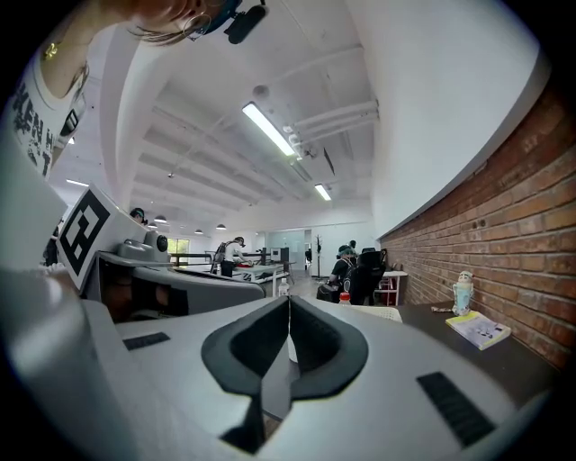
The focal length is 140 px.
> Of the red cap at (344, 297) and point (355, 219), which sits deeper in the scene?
point (355, 219)
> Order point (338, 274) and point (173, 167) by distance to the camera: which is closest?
point (338, 274)
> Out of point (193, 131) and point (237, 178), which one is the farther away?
point (237, 178)
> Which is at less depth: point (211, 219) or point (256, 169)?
point (256, 169)
